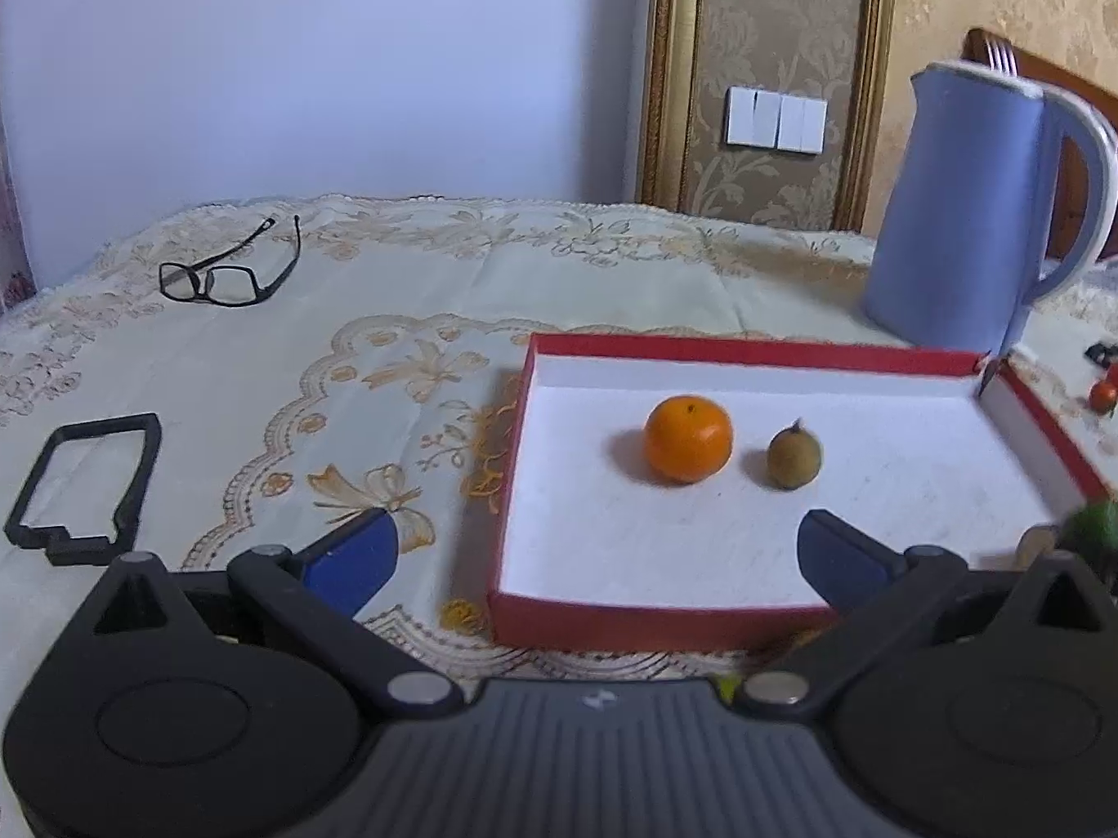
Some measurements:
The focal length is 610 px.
Is the breadth of the small brown fruit at 794,456 smaller than 7cm? Write 1 for yes and 0 for no.
1
What's the spatial distance between the red box at 658,619 and the small brown fruit at 794,456?
12.8cm
Say the depth of the red box at 658,619.
19.6cm
If I drew a straight line from the avocado at 1097,525 to the blue kettle at 977,209, how long would it be?
29.6cm
Give the depth of the blue kettle at 977,209 relative to the camera.
38.8cm
